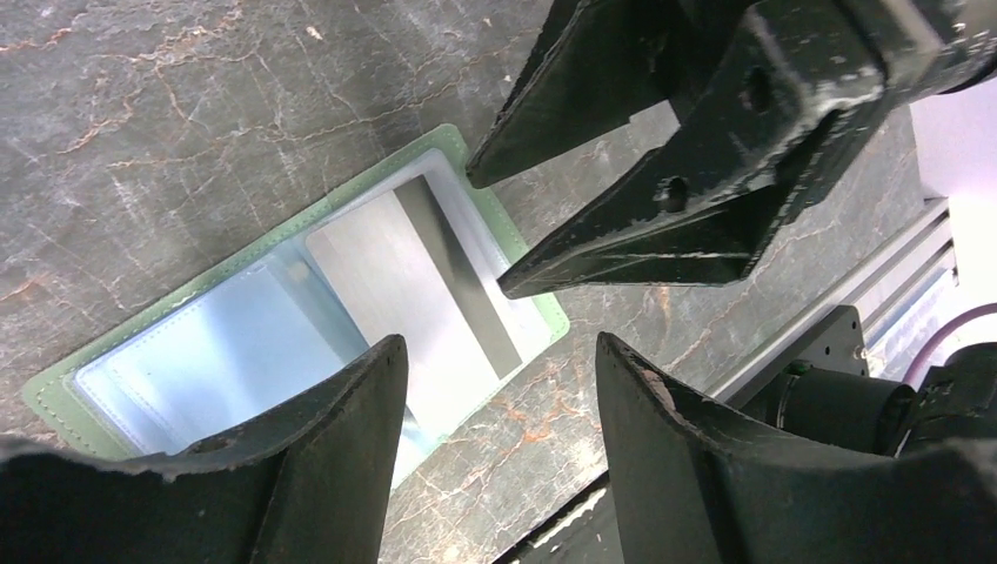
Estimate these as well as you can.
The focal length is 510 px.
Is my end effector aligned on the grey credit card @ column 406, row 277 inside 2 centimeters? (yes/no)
no
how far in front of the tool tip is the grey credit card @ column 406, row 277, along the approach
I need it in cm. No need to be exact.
Approx. 4 centimeters.
